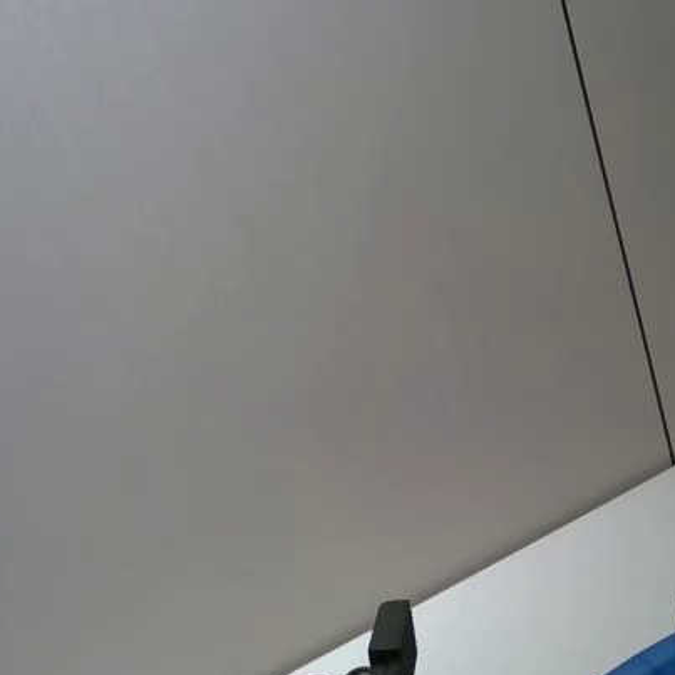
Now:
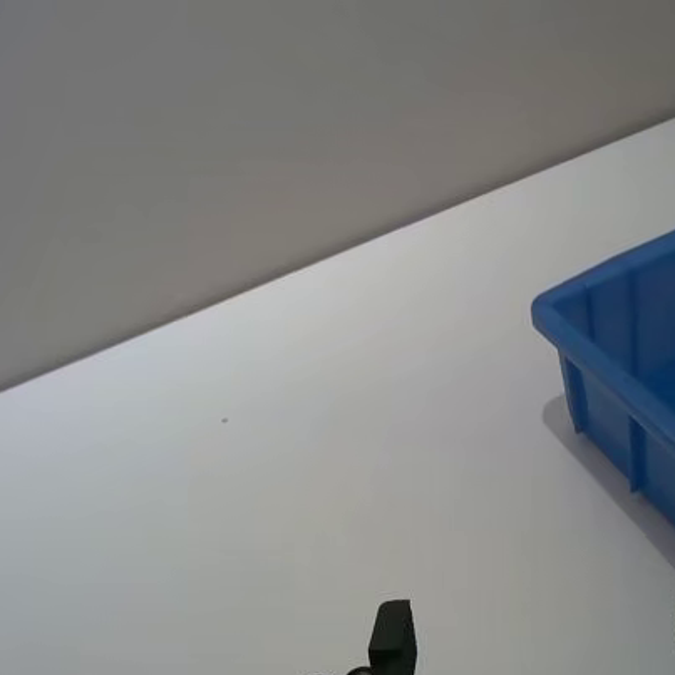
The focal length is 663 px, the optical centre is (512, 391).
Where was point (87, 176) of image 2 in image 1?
[67, 633]
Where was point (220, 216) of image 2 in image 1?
[191, 647]
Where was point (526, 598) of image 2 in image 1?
out of view
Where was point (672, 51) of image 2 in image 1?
[622, 431]
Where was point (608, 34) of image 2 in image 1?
[557, 430]
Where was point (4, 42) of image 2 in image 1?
[11, 538]
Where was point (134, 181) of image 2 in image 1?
[111, 629]
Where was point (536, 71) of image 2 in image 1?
[492, 472]
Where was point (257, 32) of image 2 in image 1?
[230, 489]
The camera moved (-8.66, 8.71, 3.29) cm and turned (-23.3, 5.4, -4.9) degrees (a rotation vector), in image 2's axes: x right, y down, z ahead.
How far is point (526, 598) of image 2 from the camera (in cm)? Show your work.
In image 1: out of view, so can't triangulate
Depth ~ 26.8 cm
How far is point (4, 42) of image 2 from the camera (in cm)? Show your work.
In image 1: (11, 538)
Lens distortion: too large to triangulate
Depth ~ 35.4 cm
